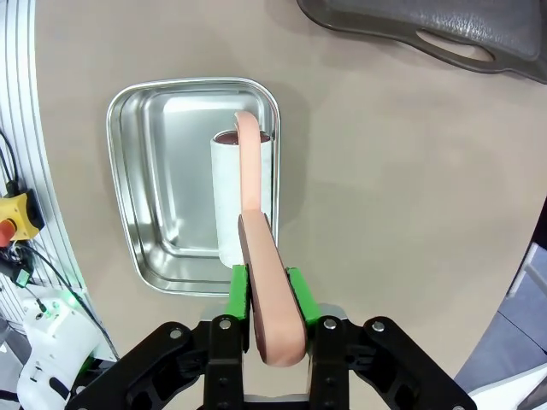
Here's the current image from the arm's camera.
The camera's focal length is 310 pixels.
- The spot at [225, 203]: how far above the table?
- 2.8 in.
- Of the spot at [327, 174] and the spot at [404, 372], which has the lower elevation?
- The spot at [327, 174].
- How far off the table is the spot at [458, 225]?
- 0.0 in.
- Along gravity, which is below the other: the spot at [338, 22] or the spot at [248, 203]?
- The spot at [338, 22].
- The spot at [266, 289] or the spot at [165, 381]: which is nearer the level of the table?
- The spot at [266, 289].
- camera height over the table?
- 10.4 in.
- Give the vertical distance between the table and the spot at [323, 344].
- 7.9 in.
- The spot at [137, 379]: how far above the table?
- 8.6 in.
